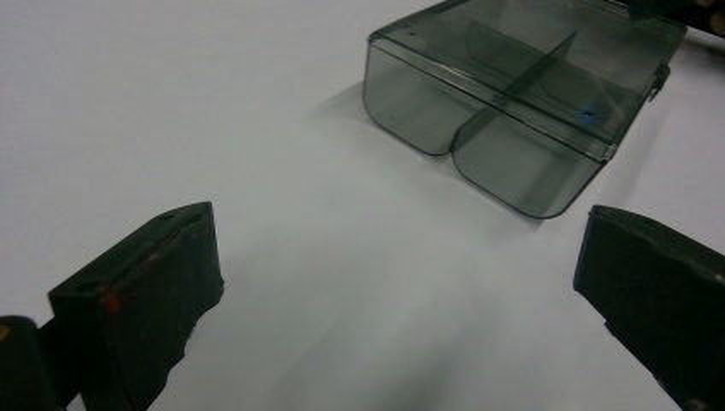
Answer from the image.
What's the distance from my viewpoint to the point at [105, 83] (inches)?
8.5 in.

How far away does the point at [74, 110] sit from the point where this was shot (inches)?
7.7 in.

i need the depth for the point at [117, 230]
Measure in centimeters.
15.3 cm.

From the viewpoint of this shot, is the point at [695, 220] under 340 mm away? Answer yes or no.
Yes.

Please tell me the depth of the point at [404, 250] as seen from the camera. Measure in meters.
0.163 m.

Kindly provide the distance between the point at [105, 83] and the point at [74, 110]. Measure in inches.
1.1 in.

